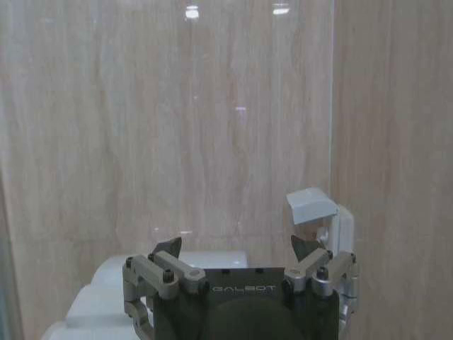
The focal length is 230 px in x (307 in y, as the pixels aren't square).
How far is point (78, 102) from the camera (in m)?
0.708
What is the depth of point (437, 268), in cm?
33.7
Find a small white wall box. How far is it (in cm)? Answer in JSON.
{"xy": [311, 205], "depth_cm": 57.8}
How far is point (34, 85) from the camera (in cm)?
71.4
